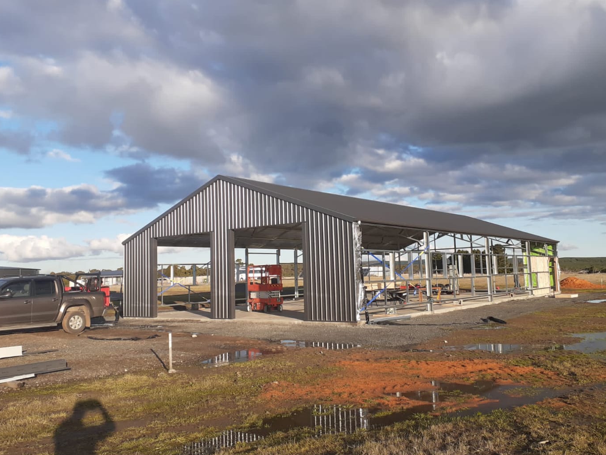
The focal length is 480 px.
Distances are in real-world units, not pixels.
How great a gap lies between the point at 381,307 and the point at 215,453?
64.4ft

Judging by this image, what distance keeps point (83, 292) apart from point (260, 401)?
1282cm

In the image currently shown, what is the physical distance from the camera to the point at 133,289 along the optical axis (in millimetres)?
27186

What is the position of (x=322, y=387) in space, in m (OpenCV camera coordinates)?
(0.36, 2.90, 8.77)

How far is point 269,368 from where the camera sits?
10.7 meters

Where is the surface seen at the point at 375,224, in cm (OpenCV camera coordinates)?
(301, -13, 1967)

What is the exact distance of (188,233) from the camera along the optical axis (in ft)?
83.7

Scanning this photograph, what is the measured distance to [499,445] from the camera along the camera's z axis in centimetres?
543

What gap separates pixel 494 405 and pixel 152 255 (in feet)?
73.9

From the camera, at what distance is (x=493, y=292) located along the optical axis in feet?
96.7

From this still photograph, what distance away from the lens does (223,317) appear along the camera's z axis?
23359 mm

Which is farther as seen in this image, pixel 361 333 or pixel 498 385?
pixel 361 333

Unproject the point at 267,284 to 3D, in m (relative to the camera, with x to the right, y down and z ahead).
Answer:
(-2.07, 3.31, 28.33)

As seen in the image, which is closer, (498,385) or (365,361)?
(498,385)

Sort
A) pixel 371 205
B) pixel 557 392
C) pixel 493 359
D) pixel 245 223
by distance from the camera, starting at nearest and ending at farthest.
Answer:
pixel 557 392, pixel 493 359, pixel 245 223, pixel 371 205

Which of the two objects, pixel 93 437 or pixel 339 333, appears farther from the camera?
pixel 339 333

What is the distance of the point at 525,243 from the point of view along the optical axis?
34984 millimetres

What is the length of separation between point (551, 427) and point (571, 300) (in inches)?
1093

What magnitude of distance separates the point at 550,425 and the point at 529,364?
442 cm

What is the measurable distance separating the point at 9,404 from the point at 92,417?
1950mm

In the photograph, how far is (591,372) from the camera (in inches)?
358

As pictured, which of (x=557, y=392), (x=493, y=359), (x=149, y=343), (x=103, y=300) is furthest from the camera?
(x=103, y=300)

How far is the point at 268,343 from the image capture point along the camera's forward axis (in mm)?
15297
